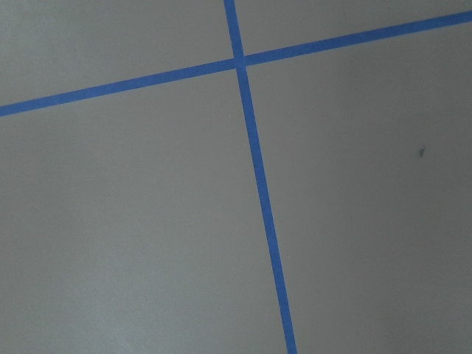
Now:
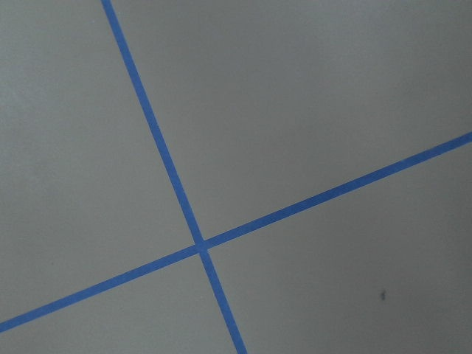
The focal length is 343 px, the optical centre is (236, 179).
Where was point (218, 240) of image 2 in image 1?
[260, 58]
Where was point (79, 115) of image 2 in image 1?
out of view
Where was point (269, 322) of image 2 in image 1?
[295, 156]
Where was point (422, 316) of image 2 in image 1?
[454, 180]
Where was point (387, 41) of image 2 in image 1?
out of view
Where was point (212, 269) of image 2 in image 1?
[247, 89]
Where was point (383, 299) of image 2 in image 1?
[418, 155]
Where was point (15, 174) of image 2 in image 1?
out of view
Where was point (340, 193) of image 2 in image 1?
[404, 31]
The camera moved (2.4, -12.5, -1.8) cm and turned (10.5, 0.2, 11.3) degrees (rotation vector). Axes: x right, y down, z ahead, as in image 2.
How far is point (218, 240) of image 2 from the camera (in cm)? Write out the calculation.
Same point in image 1: (260, 58)
Lens distortion: small
With the camera's turn undone = (260, 58) rotated by (-10.5, -0.2, -11.3) degrees = (241, 123)
Shift in y = 123 - 240 = -117 px
Pixels from centre = 123 - 179 = -56 px
Depth = (focal length * move down - pixels from centre * move ahead) / shift = (343 * (-12.5) - (-56) * (-1.8)) / (-117) = (-4287.5 - 100.8) / (-117) = -4388.3 / (-117) = 37.5 cm
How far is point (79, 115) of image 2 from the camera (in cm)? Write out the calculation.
Same point in image 1: out of view, so can't triangulate
Depth ≈ 38.6 cm
